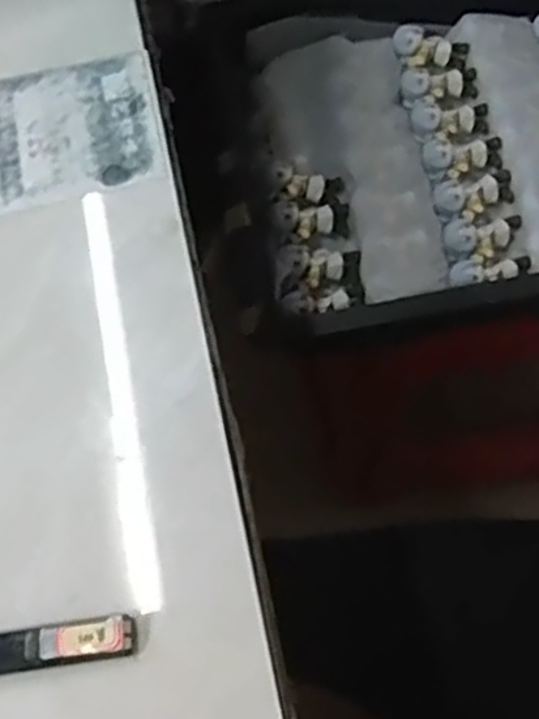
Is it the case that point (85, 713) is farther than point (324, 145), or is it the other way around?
point (324, 145)

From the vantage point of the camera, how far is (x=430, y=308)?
53.7cm

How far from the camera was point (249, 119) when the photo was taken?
0.682 m

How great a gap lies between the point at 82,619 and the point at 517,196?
45.7 cm

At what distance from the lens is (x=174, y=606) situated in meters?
0.313

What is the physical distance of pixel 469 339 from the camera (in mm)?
641

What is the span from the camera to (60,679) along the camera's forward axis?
30.7 centimetres

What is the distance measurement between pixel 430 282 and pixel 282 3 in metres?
0.276

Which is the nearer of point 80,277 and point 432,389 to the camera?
point 80,277

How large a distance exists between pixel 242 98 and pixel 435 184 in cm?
18.6

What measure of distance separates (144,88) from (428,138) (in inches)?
11.57

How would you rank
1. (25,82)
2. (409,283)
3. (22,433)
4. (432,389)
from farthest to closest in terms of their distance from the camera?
(432,389) > (409,283) > (25,82) > (22,433)

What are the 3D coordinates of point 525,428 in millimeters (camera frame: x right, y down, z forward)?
(311, 83, 948)

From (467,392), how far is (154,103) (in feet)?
2.023

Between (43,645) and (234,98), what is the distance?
51.2 cm

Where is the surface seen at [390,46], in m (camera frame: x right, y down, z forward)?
(0.105, -0.267, 0.675)

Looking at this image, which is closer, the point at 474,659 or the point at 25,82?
the point at 25,82

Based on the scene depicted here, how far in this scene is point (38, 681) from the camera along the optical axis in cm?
30.7

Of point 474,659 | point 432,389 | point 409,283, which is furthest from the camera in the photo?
point 432,389

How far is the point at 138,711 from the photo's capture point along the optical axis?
302 mm

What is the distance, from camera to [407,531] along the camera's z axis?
563mm

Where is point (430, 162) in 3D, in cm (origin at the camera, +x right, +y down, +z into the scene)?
(12.8, -15.7, 62.7)

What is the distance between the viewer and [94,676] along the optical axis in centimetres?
30.7
